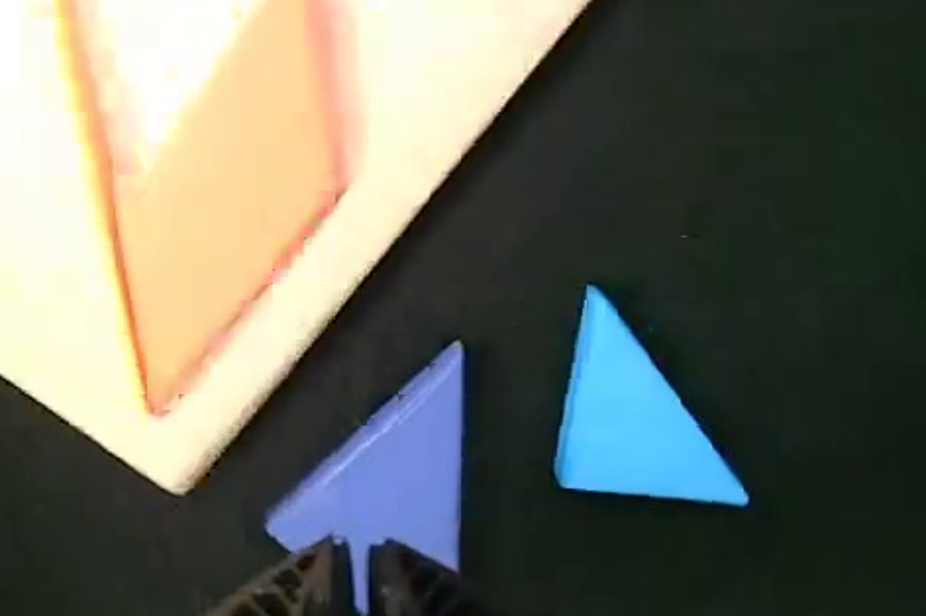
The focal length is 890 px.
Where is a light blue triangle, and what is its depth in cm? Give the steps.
Location: (636, 424)
Endpoints: (556, 475), (674, 391)
Apparent span = √((674 − 556)² + (475 − 391)²) = 145 px
Real span ≈ 2.5 cm
Distance from the camera = focal length × real span / apparent span = 890 × 2.5 / 145 = 15.3 cm
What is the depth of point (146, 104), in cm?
13.8
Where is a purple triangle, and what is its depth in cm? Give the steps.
Location: (393, 467)
Endpoints: (357, 431), (460, 543)
Apparent span = √((460 − 357)² + (543 − 431)²) = 152 px
Real span ≈ 2.8 cm
Distance from the camera = focal length × real span / apparent span = 890 × 2.8 / 152 = 16.4 cm
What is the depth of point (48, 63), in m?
0.136
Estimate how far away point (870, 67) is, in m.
0.138
